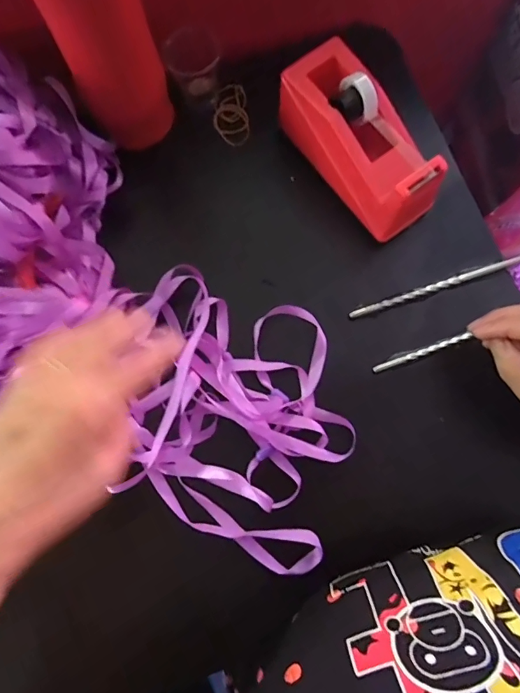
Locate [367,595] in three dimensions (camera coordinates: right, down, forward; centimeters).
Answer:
(6.3, 14.6, 25.7)

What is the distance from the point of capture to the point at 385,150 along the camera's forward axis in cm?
33.9

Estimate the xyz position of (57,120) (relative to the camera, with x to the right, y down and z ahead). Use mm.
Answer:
(-169, -188, 365)

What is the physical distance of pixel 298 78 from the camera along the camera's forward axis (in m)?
0.346

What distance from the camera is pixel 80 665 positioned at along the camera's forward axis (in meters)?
0.510

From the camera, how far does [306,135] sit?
373mm

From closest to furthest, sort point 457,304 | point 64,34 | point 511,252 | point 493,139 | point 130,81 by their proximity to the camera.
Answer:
point 64,34, point 130,81, point 457,304, point 493,139, point 511,252

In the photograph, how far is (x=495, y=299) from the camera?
381mm

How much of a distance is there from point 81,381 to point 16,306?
13.6cm

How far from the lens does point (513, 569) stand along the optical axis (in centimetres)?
25.4

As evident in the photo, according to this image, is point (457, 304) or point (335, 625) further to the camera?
point (457, 304)

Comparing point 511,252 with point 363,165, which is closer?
point 363,165

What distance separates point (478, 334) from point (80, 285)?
30.7 centimetres

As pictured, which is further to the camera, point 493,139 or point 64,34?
point 493,139

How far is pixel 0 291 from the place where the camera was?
0.322 m

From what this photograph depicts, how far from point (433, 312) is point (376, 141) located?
146 millimetres

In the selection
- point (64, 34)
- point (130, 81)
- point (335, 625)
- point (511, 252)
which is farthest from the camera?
point (511, 252)

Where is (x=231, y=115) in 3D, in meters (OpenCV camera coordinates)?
(-0.027, -0.222, 0.423)

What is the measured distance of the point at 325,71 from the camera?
350mm

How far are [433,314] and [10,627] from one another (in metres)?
0.541

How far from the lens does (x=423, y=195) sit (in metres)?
0.332

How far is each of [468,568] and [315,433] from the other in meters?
0.133

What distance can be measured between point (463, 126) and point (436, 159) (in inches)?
14.67
